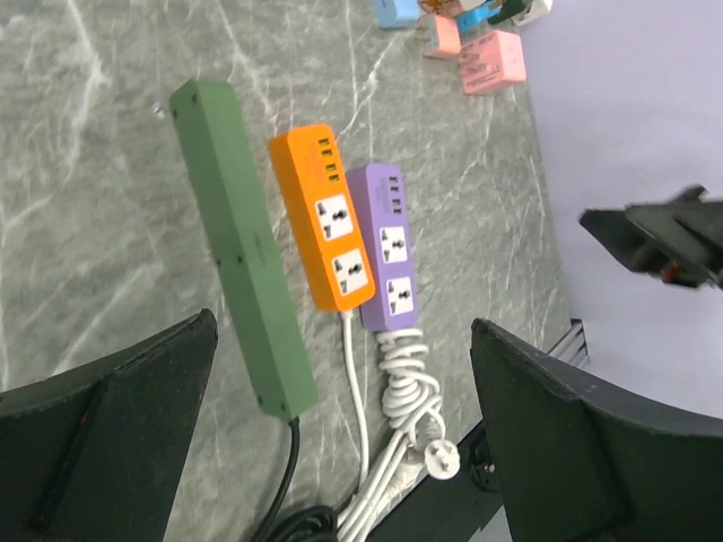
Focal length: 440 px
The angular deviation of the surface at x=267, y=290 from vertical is 90 degrees.
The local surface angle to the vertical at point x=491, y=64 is 1 degree.
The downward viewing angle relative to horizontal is 47 degrees.
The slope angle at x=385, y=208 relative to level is 3 degrees.
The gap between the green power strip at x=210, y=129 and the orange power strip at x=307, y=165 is 0.047 m.
